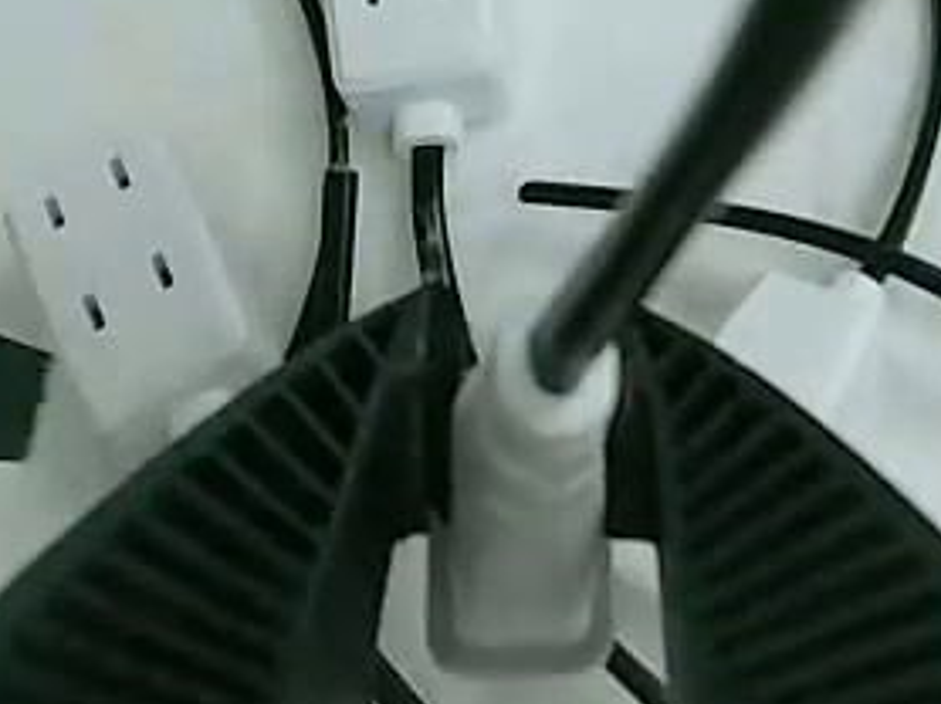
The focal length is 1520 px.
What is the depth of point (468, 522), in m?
0.127
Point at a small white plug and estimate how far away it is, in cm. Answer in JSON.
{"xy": [519, 604], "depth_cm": 13.1}
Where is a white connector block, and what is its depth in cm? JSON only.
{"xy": [411, 5], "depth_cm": 24.5}
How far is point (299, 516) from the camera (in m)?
0.105
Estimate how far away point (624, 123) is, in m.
0.254
